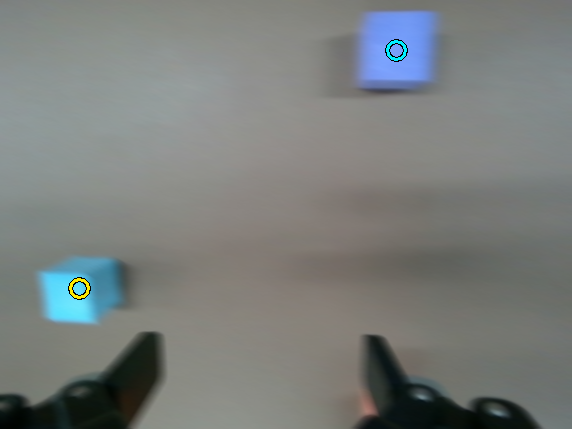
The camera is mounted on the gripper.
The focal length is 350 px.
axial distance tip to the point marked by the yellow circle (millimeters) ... 243
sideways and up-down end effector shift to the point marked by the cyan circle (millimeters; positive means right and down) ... 115, -196
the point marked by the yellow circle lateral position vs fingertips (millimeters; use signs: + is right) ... -236
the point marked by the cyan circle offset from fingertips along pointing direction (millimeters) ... 182
